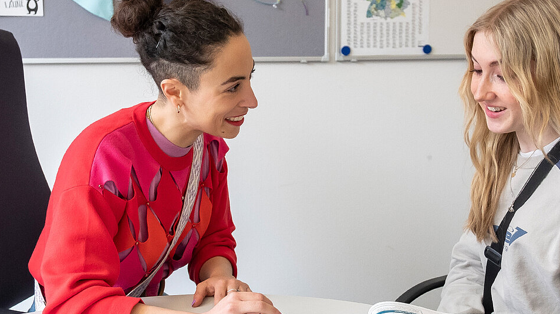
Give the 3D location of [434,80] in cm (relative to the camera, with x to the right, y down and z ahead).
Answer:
(57, -28, 220)

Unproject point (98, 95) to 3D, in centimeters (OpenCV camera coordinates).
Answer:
(-63, -21, 207)

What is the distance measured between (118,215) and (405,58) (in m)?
1.37

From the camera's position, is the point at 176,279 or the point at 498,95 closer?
the point at 498,95

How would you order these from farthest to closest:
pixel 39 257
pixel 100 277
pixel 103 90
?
pixel 103 90, pixel 39 257, pixel 100 277

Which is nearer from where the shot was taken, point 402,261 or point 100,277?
point 100,277

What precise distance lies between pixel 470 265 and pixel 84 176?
35.5 inches

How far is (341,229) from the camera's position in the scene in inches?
88.6

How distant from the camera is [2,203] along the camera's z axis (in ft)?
4.64

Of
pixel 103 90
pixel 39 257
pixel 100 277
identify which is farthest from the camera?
pixel 103 90

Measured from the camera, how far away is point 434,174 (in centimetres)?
226

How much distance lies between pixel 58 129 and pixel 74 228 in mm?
1144

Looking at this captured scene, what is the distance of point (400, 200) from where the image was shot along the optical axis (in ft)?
7.42

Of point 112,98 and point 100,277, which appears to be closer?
point 100,277

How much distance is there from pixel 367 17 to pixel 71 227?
4.67ft

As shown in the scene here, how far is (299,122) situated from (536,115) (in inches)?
42.3

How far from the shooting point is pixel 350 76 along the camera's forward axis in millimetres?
2157

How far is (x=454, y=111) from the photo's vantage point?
2.23 metres

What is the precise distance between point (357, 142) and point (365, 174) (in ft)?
0.41

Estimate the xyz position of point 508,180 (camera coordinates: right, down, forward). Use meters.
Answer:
(0.51, 0.05, 1.32)

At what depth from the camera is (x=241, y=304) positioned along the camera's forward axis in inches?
35.8

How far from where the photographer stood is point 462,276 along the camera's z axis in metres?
1.39

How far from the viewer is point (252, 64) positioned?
4.19ft
